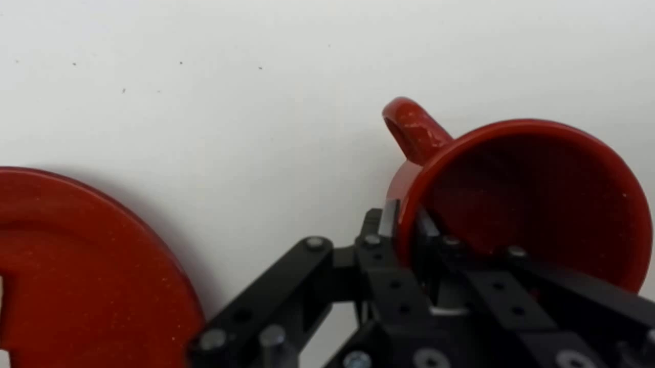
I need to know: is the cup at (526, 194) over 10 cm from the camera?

Yes.

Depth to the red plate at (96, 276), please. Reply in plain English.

25.2 cm from the camera.

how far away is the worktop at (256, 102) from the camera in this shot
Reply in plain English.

I'd say 24.6 cm.

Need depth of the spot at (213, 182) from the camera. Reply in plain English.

That's 25.1 cm.

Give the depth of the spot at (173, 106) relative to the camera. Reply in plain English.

Close to 24.9 cm.

